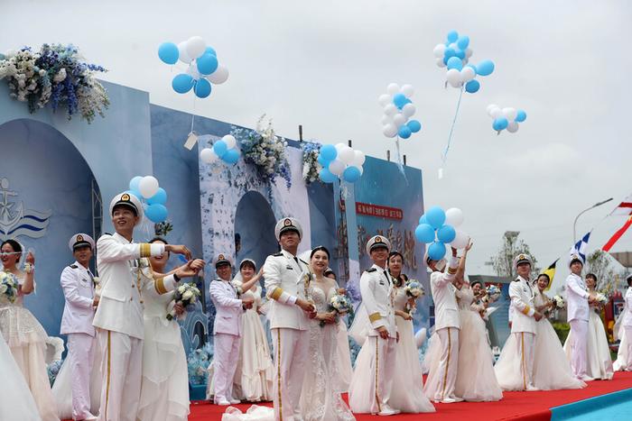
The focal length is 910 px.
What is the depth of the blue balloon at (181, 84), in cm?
1166.4
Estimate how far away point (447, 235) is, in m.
9.312
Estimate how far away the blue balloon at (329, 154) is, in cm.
1476.6
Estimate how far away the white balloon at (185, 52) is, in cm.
1153.9
